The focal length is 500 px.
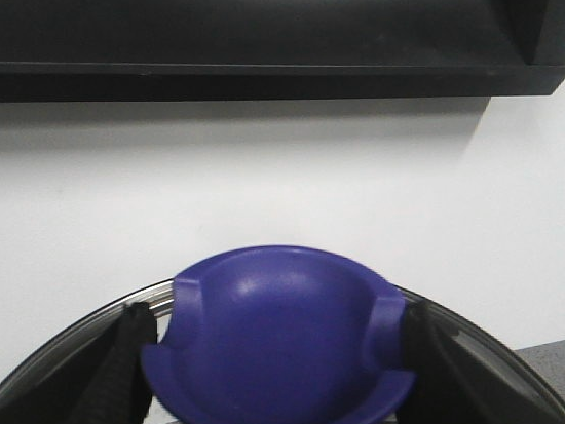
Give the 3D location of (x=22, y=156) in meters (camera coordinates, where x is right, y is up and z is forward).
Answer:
(-0.179, 0.038, 0.348)

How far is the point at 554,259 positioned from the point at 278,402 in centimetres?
53.8

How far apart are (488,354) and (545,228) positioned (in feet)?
1.409

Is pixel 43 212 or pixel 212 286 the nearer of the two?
pixel 212 286

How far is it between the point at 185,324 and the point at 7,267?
1.025 ft

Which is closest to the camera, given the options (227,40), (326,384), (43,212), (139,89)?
(326,384)

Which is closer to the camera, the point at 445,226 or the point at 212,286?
the point at 212,286

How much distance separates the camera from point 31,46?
0.912 ft

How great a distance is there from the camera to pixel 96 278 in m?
0.397

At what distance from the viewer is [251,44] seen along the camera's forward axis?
1.057 ft

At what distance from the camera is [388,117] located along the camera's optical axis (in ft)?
1.432

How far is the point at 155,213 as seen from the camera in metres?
0.395

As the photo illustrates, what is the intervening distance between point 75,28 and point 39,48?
0.024 metres

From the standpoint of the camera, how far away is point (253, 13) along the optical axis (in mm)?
329

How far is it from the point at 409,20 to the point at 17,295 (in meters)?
0.353

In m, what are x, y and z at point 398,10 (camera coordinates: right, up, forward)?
(0.084, 0.146, 0.367)

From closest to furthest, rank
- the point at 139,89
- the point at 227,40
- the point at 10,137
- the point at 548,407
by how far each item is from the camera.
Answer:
the point at 548,407 < the point at 139,89 < the point at 227,40 < the point at 10,137

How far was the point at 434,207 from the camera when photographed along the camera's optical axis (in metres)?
0.484

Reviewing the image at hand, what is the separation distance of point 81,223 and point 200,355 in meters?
0.296

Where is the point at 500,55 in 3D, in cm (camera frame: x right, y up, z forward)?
(16.6, 11.9, 38.6)

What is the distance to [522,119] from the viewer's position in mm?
483

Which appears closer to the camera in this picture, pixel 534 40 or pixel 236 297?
pixel 236 297

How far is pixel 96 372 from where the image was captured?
0.083 m
